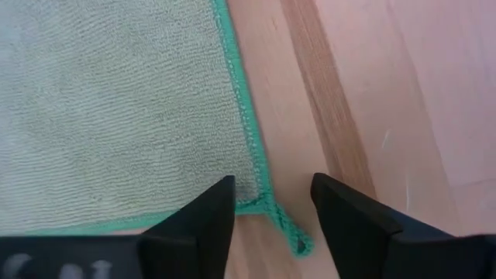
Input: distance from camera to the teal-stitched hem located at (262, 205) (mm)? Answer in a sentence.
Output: The teal-stitched hem located at (262, 205) has a depth from the camera of 110 millimeters.
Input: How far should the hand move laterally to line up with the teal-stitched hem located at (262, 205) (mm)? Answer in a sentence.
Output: The left-right offset of the teal-stitched hem located at (262, 205) with respect to the end effector is 5 millimeters left.
